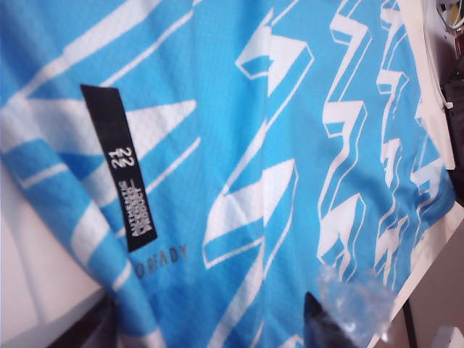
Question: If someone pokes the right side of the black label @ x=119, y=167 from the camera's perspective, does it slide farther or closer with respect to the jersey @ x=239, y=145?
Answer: Farther

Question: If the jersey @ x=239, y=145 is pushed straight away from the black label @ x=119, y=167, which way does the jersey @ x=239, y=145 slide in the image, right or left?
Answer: Right

